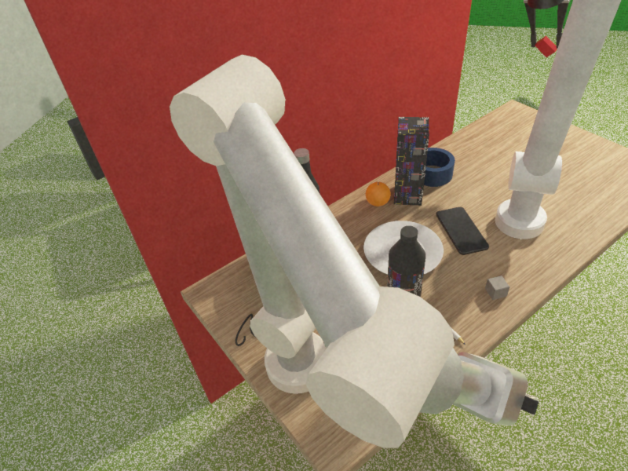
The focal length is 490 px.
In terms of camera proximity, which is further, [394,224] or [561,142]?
[394,224]

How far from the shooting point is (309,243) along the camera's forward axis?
43.4 centimetres

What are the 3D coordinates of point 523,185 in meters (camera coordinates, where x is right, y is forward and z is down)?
(0.428, 1.006, -0.102)

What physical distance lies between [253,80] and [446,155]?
0.827 meters

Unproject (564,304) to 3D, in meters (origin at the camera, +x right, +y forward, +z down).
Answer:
(0.980, 1.929, 0.271)

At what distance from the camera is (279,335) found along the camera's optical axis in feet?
2.467

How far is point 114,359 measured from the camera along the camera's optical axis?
1.901m

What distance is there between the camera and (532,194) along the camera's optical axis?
3.363 feet

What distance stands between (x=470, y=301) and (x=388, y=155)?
0.753 meters

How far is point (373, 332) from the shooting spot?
38.4 centimetres

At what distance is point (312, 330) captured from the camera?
2.596 ft

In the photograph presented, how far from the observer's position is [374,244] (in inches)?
43.17

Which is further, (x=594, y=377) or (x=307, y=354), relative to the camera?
(x=594, y=377)

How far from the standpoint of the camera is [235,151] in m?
0.498

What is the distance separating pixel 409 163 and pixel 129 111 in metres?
0.604

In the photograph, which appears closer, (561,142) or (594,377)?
(561,142)

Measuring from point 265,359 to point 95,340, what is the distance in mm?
1357
